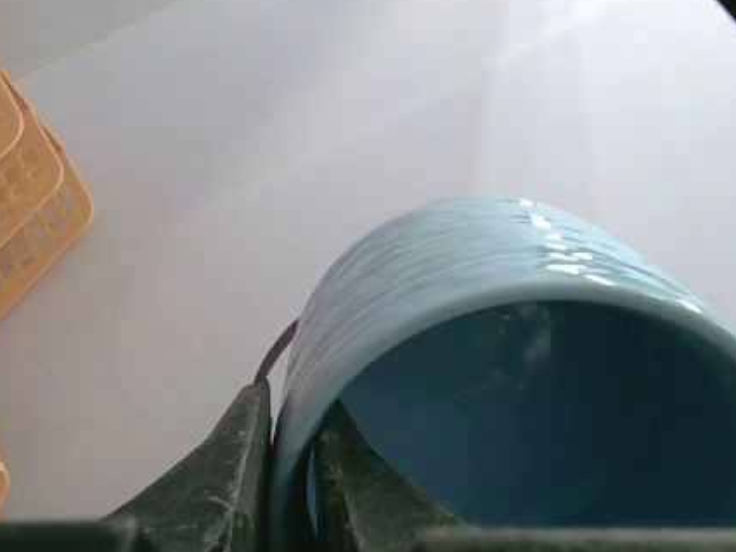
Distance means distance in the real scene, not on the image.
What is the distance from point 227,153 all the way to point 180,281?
14.6 cm

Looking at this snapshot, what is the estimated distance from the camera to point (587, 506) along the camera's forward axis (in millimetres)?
171

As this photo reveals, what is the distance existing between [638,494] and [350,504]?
0.10 metres

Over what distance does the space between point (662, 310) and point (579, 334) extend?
2.44 inches

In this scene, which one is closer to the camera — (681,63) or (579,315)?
(579,315)

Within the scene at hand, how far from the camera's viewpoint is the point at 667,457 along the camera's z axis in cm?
15.5

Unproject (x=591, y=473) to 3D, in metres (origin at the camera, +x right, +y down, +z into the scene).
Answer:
(0.056, 0.050, 0.173)

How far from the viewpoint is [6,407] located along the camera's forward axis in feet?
2.05

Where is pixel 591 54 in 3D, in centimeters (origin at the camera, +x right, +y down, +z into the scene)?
(23.4, -23.3, 75.7)

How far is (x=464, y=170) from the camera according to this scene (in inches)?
28.28

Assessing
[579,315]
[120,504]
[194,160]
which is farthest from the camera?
[194,160]

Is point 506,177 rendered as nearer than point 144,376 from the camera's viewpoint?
No

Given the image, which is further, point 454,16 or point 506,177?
point 454,16

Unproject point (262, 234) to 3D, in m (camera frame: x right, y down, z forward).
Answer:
(-0.109, -0.042, 0.695)

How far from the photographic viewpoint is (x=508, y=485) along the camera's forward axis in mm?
182

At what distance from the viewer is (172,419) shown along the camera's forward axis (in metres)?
0.64

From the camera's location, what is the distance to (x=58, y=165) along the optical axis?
0.57 metres

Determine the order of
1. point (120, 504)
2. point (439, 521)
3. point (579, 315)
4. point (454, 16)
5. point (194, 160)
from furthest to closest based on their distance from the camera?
point (454, 16), point (194, 160), point (120, 504), point (579, 315), point (439, 521)

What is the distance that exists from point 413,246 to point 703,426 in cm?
7.0

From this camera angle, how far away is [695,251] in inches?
27.90

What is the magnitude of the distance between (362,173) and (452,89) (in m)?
0.14

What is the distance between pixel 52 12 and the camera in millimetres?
683

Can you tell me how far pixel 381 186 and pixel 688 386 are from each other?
0.58 meters
